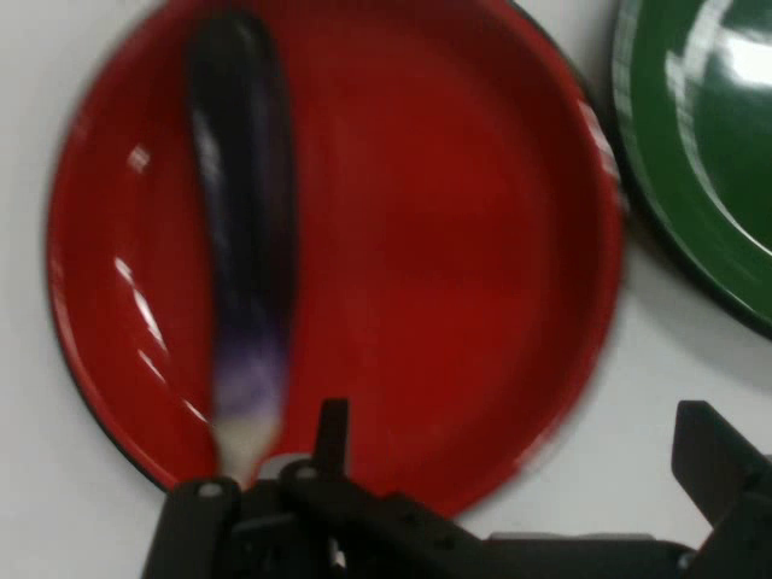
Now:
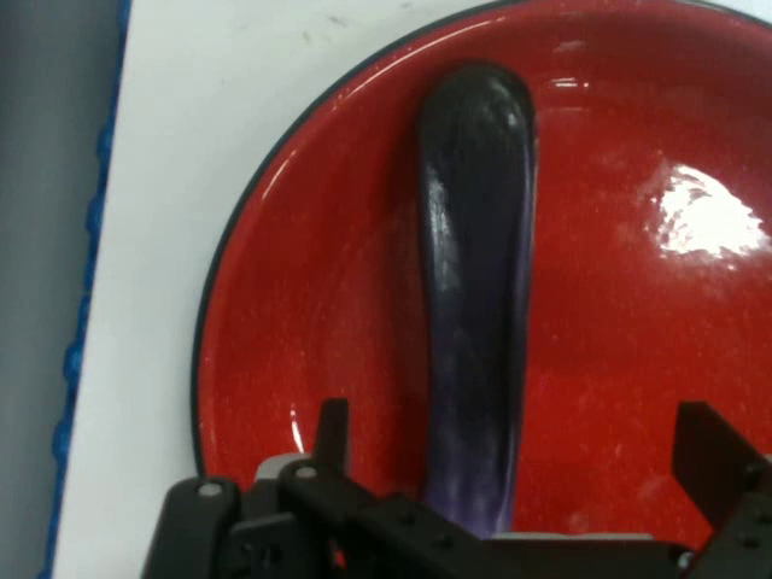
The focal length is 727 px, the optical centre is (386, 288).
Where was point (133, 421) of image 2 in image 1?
[17, 311]
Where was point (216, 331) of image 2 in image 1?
[60, 231]
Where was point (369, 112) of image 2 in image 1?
[159, 54]
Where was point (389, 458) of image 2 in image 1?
[206, 319]
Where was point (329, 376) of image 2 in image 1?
[158, 262]
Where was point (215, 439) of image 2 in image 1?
[66, 311]
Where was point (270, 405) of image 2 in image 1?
[113, 287]
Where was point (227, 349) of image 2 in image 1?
[71, 245]
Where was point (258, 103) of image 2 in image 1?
[88, 56]
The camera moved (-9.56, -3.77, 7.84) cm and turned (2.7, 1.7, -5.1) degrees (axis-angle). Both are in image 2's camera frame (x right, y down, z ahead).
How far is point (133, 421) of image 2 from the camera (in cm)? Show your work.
Match in image 1: (17, 311)
Lens distortion: small
With the camera's turn undone = (17, 311) rotated by (-2.7, -1.7, 5.1) degrees = (-13, 311)
Parallax in x = -13 - 133 = -146 px
Pixels from centre = -13 - 386 = -399 px
Depth = (focal length * move right - pixels from centre * move ahead) / parallax = (727 * (-9.56) - (-399) * 7.84) / (-146) = (-6950.12 - (-3128.16)) / (-146) = -3821.96 / (-146) = 26.2 cm
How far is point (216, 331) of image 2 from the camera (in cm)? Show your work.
Match in image 1: (60, 231)
Lens distortion: small
With the camera's turn undone = (60, 231) rotated by (-2.7, -1.7, 5.1) degrees = (40, 235)
Parallax in x = 40 - 216 = -176 px
Pixels from centre = 40 - 386 = -346 px
Depth = (focal length * move right - pixels from centre * move ahead) / parallax = (727 * (-9.56) - (-346) * 7.84) / (-176) = (-6950.12 - (-2712.64)) / (-176) = -4237.48 / (-176) = 24.1 cm
